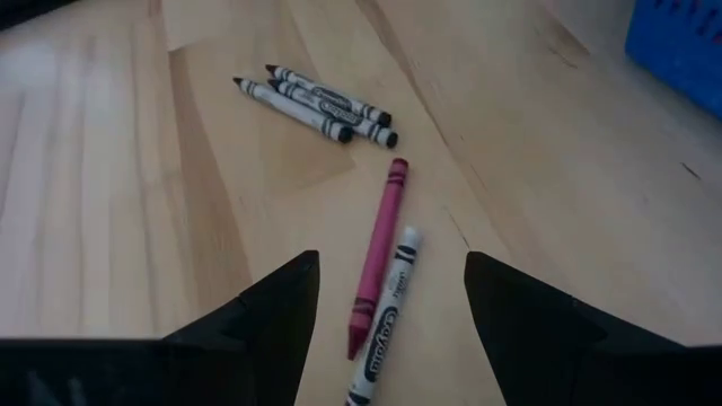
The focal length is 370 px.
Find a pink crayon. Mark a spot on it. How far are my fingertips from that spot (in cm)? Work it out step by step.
Where the fingertips would meet: at (397, 270), depth ≈ 11.0 cm
Pink crayon: at (381, 237), depth ≈ 16.2 cm
Forward = object depth - fingertip depth = 16.2 - 11.0 = 5.2 cm
Right of the fingertips ≈ -0.2 cm
Down from the fingertips ≈ -0.5 cm
Total distance = √(forward² + right² + down²) = √(5.2² + (-0.2)² + (-0.5)²) = 5.2 cm
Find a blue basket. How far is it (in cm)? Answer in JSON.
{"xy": [675, 29], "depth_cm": 15.6}
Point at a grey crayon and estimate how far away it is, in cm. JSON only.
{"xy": [332, 129], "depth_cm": 19.3}
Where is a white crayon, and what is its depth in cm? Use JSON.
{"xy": [369, 129], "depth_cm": 18.8}
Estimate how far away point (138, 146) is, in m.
0.224
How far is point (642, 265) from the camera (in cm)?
14.4
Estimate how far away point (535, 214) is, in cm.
16.0
